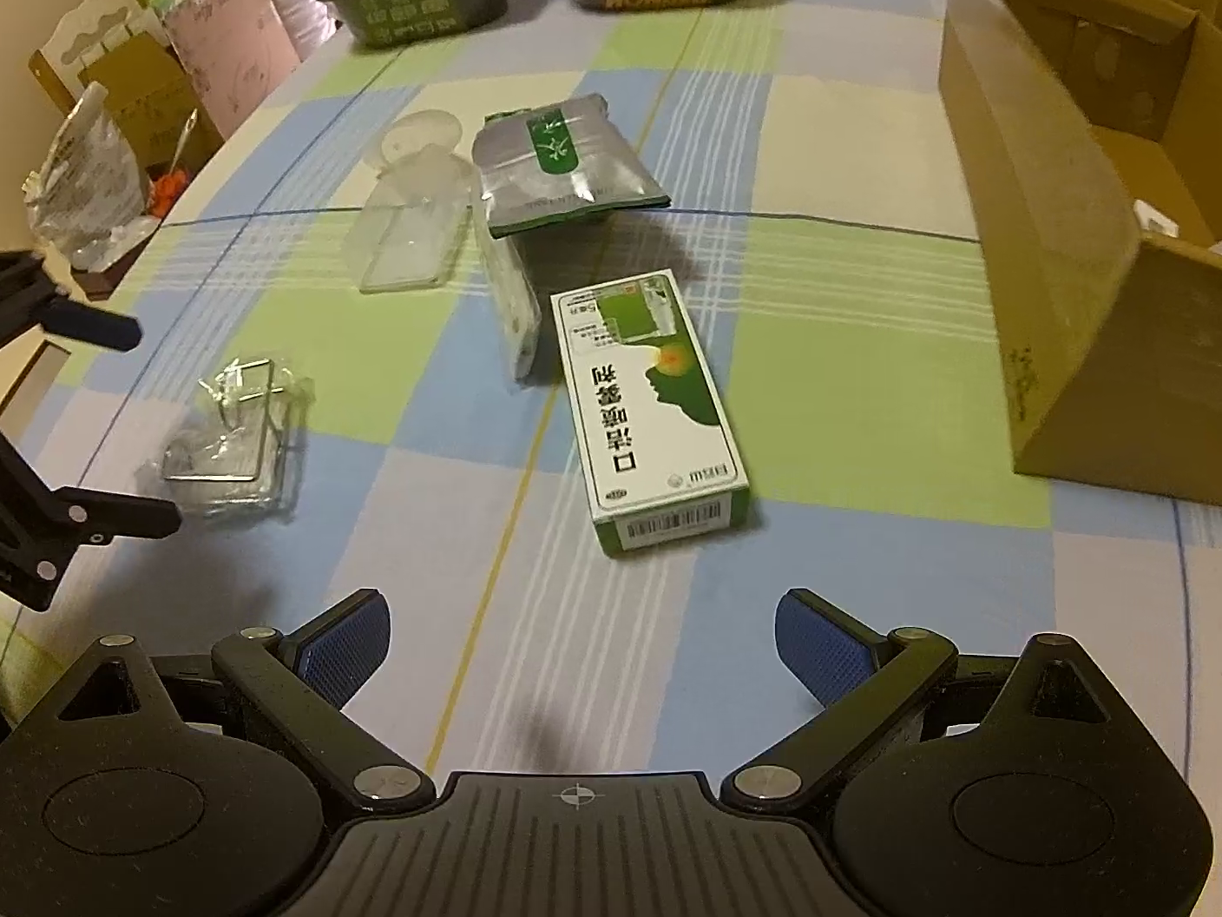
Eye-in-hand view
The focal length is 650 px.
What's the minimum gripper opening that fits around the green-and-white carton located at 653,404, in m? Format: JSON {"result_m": 0.055}
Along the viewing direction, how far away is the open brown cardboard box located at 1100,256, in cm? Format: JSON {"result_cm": 14.9}
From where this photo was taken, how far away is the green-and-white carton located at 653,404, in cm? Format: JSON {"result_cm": 24.0}
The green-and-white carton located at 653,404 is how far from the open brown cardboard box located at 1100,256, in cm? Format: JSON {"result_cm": 17.0}
